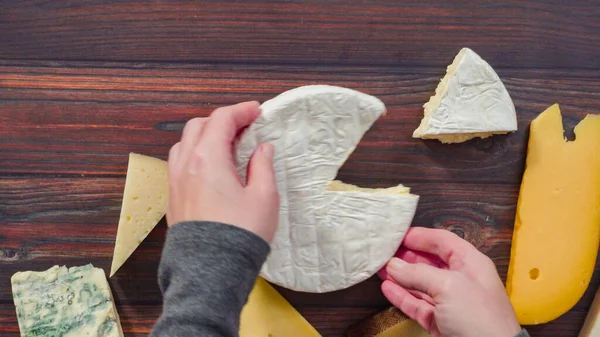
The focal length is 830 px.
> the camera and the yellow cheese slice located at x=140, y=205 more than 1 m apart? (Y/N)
N.
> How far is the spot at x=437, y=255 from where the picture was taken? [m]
I'd estimate 0.662 m.
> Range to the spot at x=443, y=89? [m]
0.667 m from the camera.
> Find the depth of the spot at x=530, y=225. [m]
The camera is 0.681 m from the spot at x=530, y=225.
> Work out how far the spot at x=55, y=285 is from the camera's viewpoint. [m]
Its depth is about 0.672 m.
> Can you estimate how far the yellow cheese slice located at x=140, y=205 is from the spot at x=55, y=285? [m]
About 0.096 m.
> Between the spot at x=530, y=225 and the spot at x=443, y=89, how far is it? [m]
Somewhere around 0.134 m.
